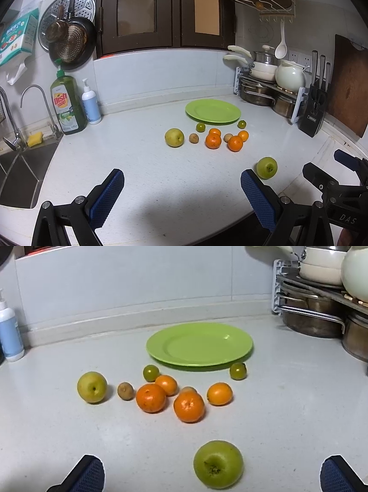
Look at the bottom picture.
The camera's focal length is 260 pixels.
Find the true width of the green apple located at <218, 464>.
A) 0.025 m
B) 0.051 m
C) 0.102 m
B

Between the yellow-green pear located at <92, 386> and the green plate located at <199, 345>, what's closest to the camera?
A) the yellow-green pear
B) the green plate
A

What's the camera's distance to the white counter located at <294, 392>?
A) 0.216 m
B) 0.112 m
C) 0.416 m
C

